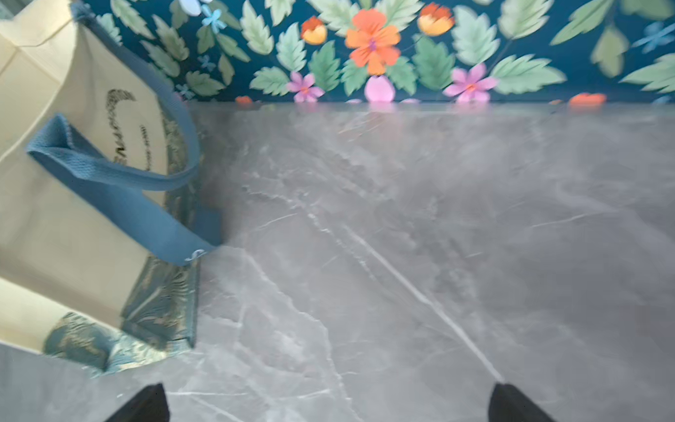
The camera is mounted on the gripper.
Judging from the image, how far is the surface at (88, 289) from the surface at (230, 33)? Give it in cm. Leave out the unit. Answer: 37
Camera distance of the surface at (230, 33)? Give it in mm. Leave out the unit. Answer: 466
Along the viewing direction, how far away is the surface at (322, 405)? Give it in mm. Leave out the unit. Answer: 296
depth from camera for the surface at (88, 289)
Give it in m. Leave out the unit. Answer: 0.26
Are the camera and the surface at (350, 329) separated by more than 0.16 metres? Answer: Yes
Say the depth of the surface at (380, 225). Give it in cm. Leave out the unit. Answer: 38
